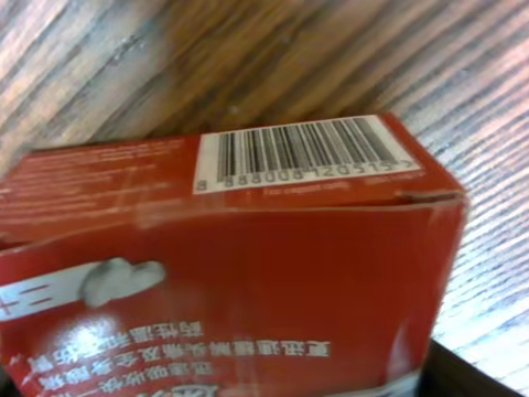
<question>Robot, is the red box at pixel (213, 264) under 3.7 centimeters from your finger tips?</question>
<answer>No.</answer>
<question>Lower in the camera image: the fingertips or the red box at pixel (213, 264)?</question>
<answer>The fingertips.</answer>
